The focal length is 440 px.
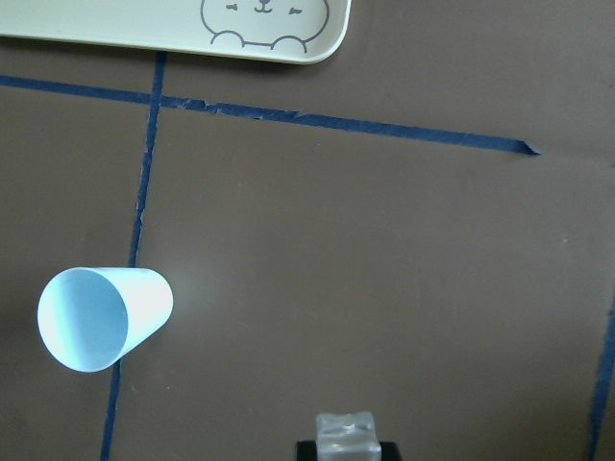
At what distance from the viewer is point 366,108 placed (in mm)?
357

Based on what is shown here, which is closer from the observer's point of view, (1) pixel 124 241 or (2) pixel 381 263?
(2) pixel 381 263

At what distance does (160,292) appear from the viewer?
383mm

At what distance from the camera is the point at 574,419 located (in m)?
0.33

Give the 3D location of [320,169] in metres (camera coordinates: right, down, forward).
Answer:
(0.010, -0.049, 0.367)

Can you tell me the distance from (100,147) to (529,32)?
0.37m

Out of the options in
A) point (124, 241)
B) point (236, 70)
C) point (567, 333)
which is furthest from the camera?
point (124, 241)

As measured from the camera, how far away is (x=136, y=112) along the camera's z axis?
399 millimetres

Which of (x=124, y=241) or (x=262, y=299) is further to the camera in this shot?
(x=124, y=241)

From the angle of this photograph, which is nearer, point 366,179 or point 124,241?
point 366,179

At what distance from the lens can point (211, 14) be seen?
0.38 meters

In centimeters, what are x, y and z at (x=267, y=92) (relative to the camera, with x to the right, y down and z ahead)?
(-3.5, -11.5, 37.4)

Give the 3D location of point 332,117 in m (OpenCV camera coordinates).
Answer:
(0.019, -0.091, 0.363)

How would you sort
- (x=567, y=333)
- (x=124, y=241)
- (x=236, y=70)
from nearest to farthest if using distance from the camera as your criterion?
(x=567, y=333) → (x=236, y=70) → (x=124, y=241)

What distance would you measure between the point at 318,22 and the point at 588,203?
251 mm

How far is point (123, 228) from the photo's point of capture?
0.41 meters

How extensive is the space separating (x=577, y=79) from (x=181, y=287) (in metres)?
0.36

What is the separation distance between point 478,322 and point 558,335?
5.8 centimetres

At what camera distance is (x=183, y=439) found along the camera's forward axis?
1.311 ft

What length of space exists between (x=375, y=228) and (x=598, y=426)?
22.2cm

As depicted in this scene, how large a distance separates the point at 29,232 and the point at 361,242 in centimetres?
31.9

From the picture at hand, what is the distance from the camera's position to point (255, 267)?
381mm

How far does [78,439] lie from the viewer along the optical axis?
422 mm
